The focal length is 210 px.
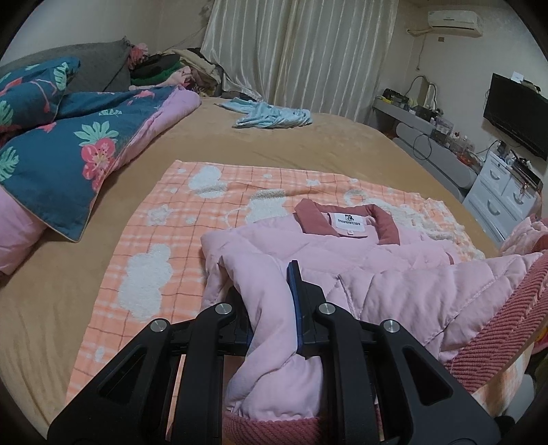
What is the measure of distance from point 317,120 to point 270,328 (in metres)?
1.36

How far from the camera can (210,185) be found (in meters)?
0.49

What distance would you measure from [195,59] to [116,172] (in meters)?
1.77

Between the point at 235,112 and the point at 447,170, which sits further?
the point at 447,170

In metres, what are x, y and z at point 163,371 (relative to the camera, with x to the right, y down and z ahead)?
(-0.038, 0.053, 0.051)

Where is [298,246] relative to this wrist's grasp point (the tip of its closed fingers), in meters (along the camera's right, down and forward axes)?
(0.035, 0.005, 0.164)

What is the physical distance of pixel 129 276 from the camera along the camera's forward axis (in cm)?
27.7

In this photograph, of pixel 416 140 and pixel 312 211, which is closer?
pixel 312 211

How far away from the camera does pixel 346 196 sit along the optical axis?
21.61 inches

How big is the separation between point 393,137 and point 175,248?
255.7 centimetres

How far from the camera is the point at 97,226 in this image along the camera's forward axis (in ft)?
1.10

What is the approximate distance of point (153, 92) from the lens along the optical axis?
782 millimetres

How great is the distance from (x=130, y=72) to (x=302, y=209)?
76.64 inches

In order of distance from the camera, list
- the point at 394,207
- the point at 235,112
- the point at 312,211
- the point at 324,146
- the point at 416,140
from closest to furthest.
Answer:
the point at 312,211 < the point at 394,207 < the point at 324,146 < the point at 235,112 < the point at 416,140

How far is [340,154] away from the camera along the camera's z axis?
0.80 meters

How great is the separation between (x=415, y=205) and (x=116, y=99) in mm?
1212

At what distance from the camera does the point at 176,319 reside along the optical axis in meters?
0.24

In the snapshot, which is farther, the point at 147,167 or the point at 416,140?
the point at 416,140

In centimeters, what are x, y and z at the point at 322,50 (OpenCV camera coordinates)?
(57.5, -197.7, 186.8)

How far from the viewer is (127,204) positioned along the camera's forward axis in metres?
0.40

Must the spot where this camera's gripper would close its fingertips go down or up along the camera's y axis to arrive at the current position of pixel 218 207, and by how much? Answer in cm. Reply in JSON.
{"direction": "up", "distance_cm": 5.7}

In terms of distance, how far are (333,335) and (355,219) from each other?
40.4 cm

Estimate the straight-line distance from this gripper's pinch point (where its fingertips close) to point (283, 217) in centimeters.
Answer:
27.8

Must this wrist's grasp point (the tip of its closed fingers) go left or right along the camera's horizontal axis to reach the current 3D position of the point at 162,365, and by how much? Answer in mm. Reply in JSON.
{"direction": "left", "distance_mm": 38}

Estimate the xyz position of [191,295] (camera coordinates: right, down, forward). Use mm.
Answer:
(-120, 113, 276)

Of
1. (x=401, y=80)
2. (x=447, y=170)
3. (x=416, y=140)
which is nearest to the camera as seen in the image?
(x=447, y=170)

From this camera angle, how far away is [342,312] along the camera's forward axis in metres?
0.08
